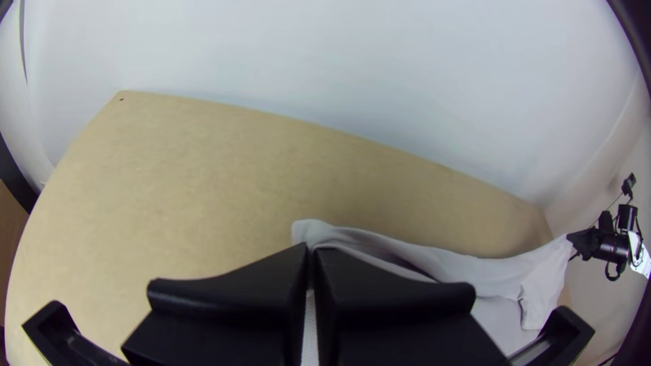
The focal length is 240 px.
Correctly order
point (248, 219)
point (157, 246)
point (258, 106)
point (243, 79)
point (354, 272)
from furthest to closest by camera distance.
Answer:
point (258, 106), point (243, 79), point (248, 219), point (157, 246), point (354, 272)

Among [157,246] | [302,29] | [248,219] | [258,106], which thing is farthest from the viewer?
[258,106]

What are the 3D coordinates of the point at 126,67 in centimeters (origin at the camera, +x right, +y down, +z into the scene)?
(-28.5, -18.3, 24.2)

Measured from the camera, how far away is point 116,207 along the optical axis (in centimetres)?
17.1

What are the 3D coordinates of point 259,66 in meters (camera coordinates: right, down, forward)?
(-0.069, -0.160, 0.281)

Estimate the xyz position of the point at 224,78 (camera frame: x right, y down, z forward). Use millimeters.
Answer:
(-122, -150, 290)

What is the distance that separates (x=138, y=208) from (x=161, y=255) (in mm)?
56

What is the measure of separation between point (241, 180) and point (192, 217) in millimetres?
65

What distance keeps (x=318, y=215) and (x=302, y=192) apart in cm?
3.1

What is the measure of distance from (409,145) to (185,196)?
1.206ft

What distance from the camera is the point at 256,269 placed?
0.06 meters

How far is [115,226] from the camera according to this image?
16.0cm

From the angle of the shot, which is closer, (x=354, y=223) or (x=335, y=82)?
(x=354, y=223)

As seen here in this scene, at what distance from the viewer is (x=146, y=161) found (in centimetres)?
21.1

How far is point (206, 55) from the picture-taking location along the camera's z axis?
25.8cm

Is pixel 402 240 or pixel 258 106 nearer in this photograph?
pixel 402 240

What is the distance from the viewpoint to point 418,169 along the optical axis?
0.35m

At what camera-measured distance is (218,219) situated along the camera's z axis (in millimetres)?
203

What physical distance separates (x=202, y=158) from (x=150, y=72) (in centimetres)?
18.6

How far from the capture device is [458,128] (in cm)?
36.3

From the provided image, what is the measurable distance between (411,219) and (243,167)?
0.21 metres

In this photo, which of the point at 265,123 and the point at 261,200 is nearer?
the point at 261,200

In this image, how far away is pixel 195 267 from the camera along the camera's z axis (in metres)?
0.17
